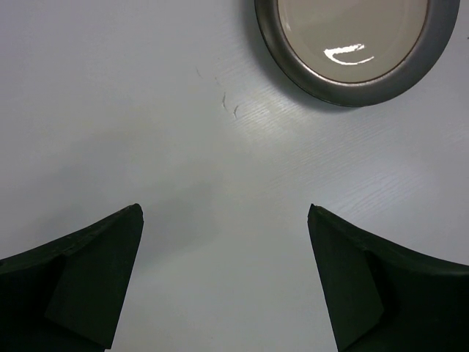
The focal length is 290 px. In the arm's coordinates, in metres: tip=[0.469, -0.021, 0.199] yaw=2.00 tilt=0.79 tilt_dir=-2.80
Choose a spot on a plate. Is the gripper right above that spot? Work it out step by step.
Plate: at (359, 44)
Going straight down, the gripper lands at: (217, 179)
Error right in the picture ≈ 0.160 m
Error up in the picture ≈ 0.149 m
Picture right, in the arm's axes = (cos(yaw), sin(yaw)) = (cos(2.00), sin(2.00)) = (-0.416, 0.909)
Picture up, in the arm's axes = (-sin(yaw), cos(yaw)) = (-0.909, -0.416)
Move = error right * picture right + error up * picture up = 0.160 * (-0.416, 0.909) + 0.149 * (-0.909, -0.416) = (-0.202, 0.083) m
Target = tip + move = (0.469, -0.021) + (-0.202, 0.083) = (0.267, 0.062) m
Length of the move = sqrt((-0.202)^2 + 0.083^2) = 0.218 m
Lined up (within 0.02 m)? 0.218 >= 0.02, so no
